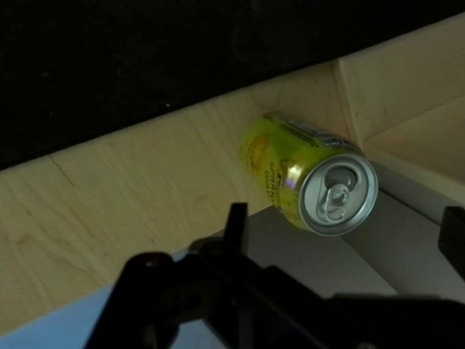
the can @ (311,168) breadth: 6.4 cm.
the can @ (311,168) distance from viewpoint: 21.3 cm.
